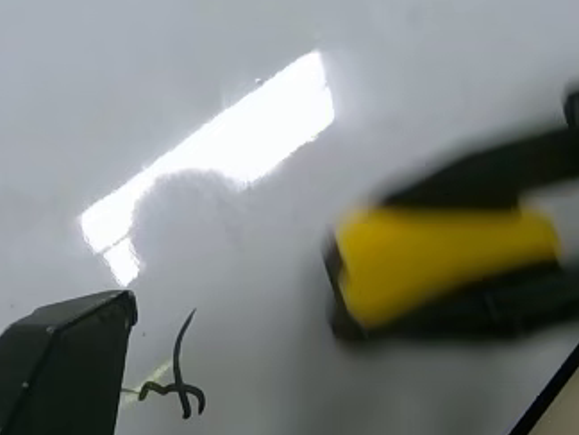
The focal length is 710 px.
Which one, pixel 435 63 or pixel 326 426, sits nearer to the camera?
pixel 326 426

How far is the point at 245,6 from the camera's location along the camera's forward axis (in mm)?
215

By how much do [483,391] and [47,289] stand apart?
125mm

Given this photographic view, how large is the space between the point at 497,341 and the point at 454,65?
0.104 m

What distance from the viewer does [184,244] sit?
0.613ft

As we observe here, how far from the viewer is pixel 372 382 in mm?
193

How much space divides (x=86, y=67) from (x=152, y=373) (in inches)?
3.28

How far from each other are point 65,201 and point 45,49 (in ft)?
0.139

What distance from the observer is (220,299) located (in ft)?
0.609

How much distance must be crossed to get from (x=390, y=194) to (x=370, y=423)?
0.205 ft

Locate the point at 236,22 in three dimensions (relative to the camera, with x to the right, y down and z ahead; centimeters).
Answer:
(-1.5, -5.7, 21.2)

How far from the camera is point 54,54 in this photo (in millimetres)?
190

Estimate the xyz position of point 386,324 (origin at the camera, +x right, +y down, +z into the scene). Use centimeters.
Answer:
(2.4, 2.7, 17.5)

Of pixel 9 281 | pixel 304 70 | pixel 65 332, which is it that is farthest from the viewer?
pixel 304 70

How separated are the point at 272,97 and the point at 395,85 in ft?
0.139

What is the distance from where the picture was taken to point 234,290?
188 millimetres

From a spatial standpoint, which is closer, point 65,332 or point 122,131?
point 65,332

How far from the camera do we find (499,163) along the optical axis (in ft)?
0.582

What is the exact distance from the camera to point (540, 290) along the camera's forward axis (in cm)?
16.5

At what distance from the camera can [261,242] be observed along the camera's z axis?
19.4 cm

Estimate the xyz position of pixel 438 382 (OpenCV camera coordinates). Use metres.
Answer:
(0.043, 0.048, 0.200)

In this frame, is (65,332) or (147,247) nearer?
(65,332)

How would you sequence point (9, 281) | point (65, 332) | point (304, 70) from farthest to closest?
point (304, 70)
point (9, 281)
point (65, 332)
